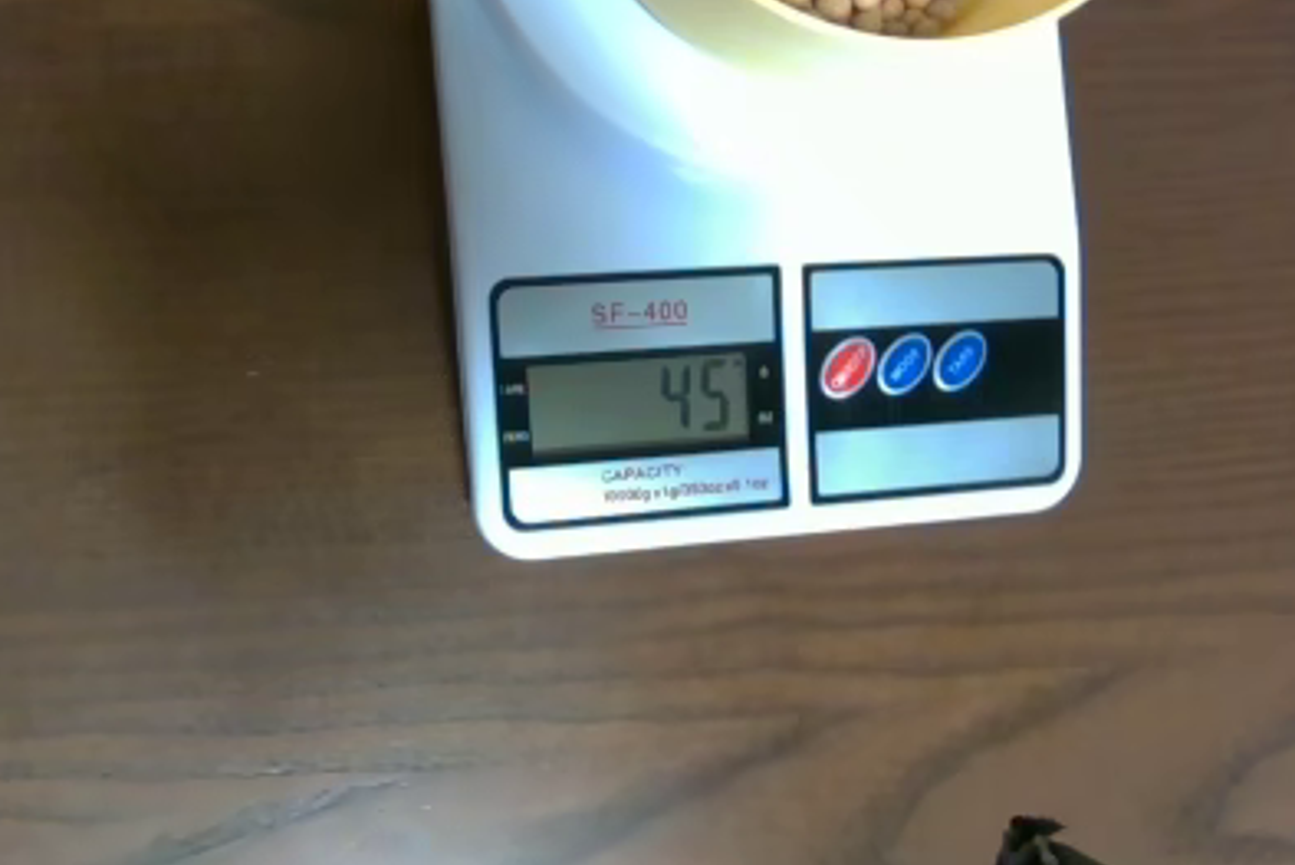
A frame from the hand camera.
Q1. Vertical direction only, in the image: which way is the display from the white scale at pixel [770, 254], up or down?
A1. down

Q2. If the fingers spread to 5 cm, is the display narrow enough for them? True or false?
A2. True.

